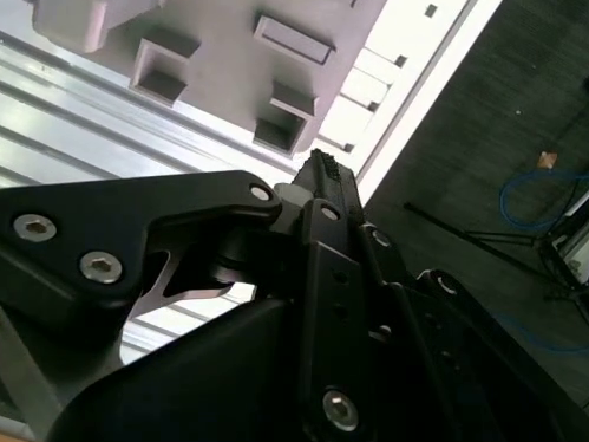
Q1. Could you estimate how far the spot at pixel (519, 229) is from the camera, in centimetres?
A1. About 141.8 centimetres from the camera.

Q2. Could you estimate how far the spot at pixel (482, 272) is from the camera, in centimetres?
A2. About 150.9 centimetres from the camera.

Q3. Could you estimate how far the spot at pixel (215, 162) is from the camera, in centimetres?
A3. About 39.8 centimetres from the camera.

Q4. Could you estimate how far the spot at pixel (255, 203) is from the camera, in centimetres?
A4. About 11.3 centimetres from the camera.

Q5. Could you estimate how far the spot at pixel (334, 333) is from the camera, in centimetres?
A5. About 8.0 centimetres from the camera.

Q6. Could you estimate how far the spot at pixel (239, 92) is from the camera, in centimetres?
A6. About 35.7 centimetres from the camera.

